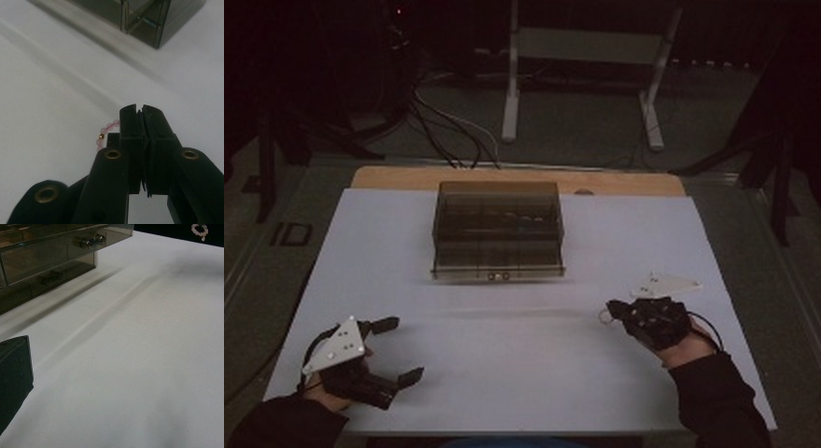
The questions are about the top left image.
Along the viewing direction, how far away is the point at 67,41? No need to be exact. about 27 cm
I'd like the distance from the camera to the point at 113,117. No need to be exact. about 21 cm
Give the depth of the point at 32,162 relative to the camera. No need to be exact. about 19 cm
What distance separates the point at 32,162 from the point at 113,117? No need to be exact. about 9 cm
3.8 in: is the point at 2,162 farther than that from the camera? yes
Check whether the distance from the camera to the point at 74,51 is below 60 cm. yes
